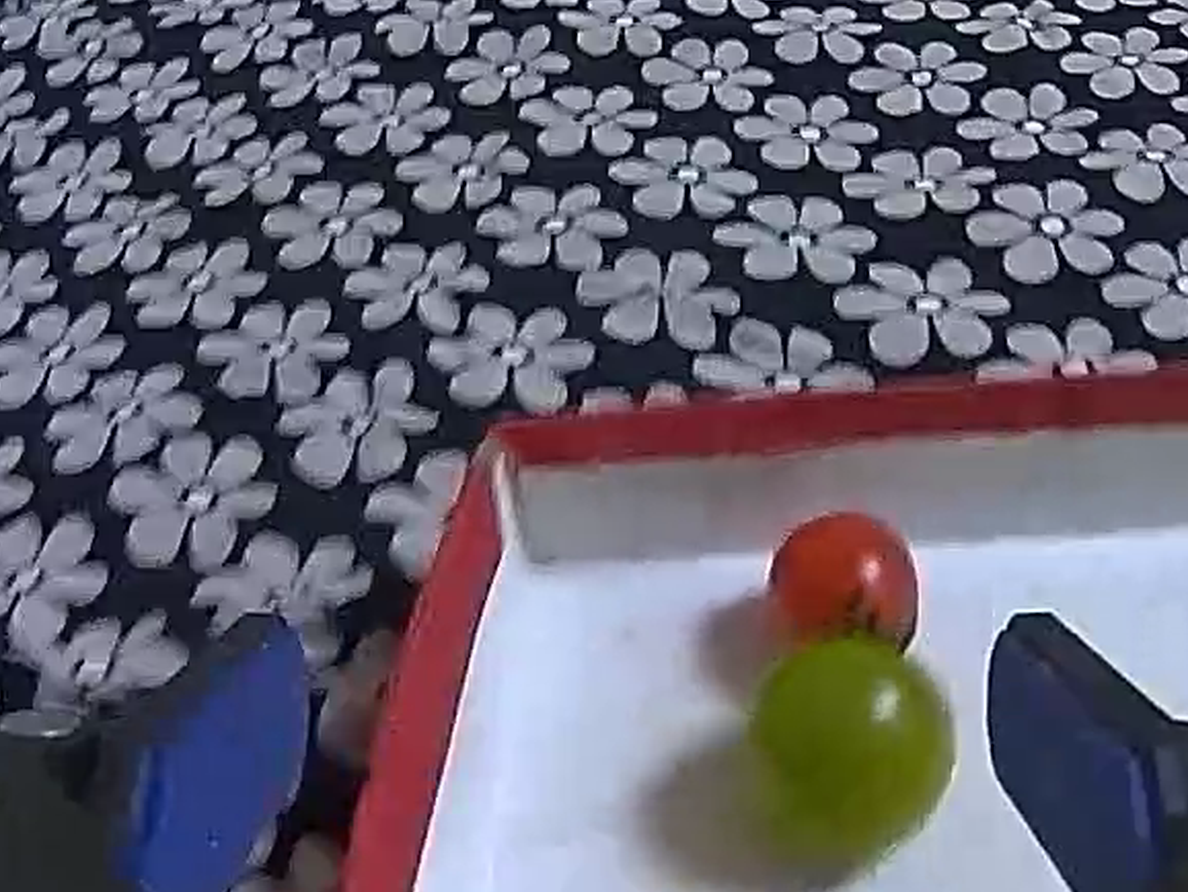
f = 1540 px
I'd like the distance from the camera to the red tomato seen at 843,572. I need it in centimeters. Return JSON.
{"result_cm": 25}
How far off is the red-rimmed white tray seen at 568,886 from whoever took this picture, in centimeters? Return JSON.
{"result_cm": 23}
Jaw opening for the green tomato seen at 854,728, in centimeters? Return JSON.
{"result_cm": 3}
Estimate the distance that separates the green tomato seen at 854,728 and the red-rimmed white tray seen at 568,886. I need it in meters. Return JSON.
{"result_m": 0.05}
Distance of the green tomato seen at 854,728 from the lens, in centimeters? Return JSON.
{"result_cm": 22}
